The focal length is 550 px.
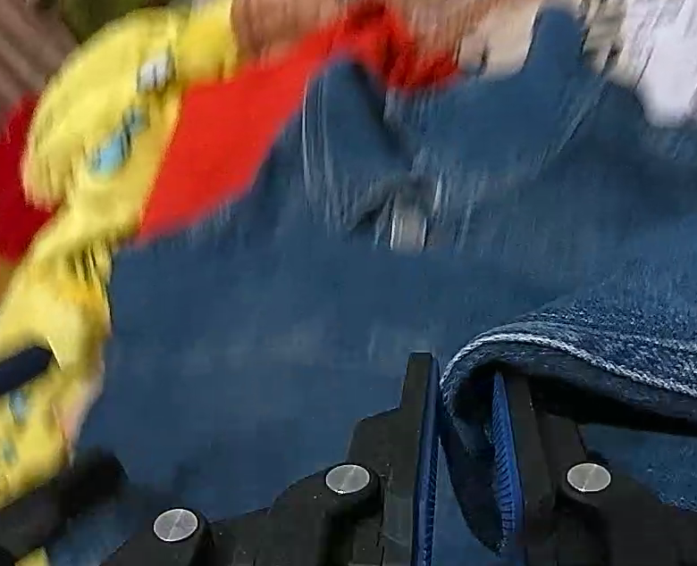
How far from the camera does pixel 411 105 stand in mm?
285

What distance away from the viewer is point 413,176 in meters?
0.260

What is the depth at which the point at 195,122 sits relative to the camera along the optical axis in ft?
1.471

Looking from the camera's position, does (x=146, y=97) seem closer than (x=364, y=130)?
No

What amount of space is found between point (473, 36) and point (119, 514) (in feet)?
1.328

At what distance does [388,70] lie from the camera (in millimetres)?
363

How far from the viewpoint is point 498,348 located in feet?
0.339

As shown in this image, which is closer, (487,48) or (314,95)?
(314,95)

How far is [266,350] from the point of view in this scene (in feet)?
0.837

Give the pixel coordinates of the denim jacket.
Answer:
[652,270]

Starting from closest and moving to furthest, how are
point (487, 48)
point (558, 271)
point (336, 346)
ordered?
point (558, 271) → point (336, 346) → point (487, 48)

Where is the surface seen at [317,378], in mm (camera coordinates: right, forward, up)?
(-13, 228, -40)

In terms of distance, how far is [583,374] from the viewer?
0.327 ft

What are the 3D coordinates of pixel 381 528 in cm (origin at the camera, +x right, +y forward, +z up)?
(0.3, 7.3, -3.5)

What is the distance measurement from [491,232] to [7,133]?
68.8cm

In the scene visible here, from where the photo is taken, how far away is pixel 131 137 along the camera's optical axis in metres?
0.462

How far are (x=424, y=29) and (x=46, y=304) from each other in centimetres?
41.7

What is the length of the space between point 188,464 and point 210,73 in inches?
15.95
